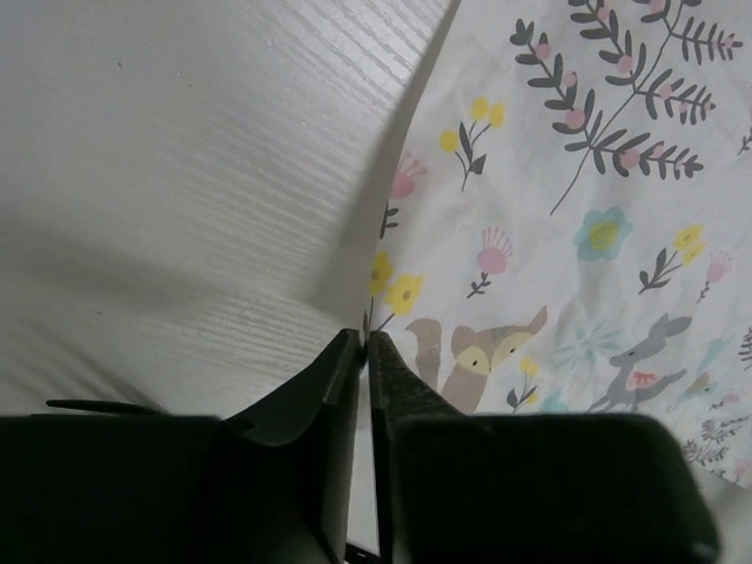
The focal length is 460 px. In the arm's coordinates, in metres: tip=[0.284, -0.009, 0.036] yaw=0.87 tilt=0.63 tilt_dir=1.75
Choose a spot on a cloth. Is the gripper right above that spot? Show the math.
Cloth: pixel (562, 264)
Where the gripper would land: (334, 307)
Error right in the image ≈ 0.110 m
Error up in the image ≈ -0.002 m
Image right, in the arm's axes = (cos(yaw), sin(yaw)) = (cos(0.87), sin(0.87)) = (0.645, 0.764)
Image up, in the arm's axes = (-sin(yaw), cos(yaw)) = (-0.764, 0.645)
Move = error right * image right + error up * image up = 0.110 * (0.645, 0.764) + (-0.002) * (-0.764, 0.645) = (0.072, 0.083) m
Target = tip + move = (0.284, -0.009) + (0.072, 0.083) = (0.356, 0.074) m
Distance to move = sqrt(0.072^2 + 0.083^2) = 0.110 m
Lined up (within 0.02 m)? 0.110 >= 0.02, so no
